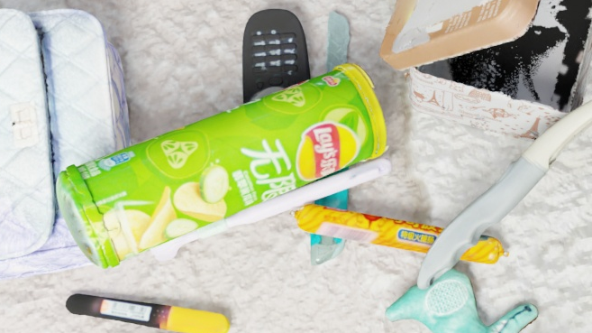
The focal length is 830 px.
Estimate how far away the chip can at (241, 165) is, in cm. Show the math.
Edge pixels: (67, 228), (381, 109)
True span across the line of sight ~ 22.9 cm
Span in the image = sqrt((381 - 67)**2 + (228 - 109)**2) = 336 px
Depth = focal length * true span / span in the image = 830 * 22.9 / 336 = 56.6 cm
